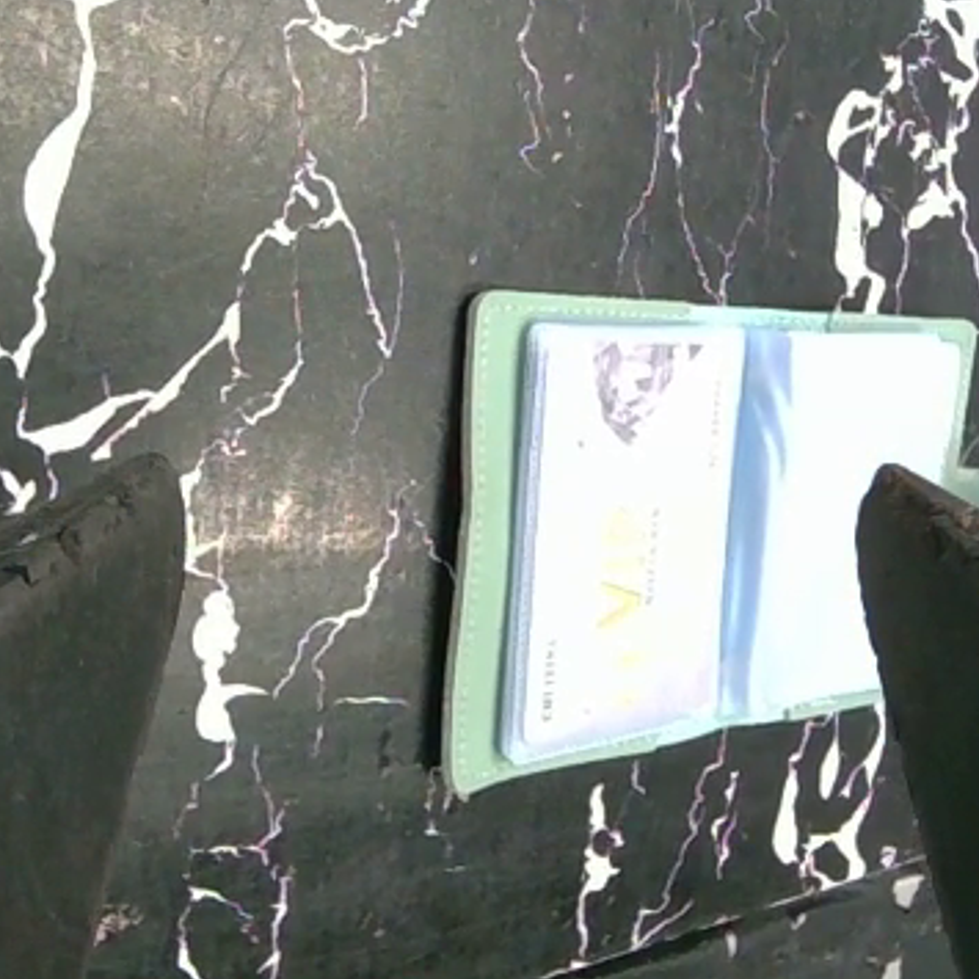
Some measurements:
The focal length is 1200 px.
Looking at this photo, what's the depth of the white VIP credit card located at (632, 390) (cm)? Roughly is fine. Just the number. 26
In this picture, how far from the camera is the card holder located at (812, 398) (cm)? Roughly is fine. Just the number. 29
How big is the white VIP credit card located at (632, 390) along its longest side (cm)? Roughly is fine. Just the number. 9
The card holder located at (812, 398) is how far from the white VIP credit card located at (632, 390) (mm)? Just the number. 54
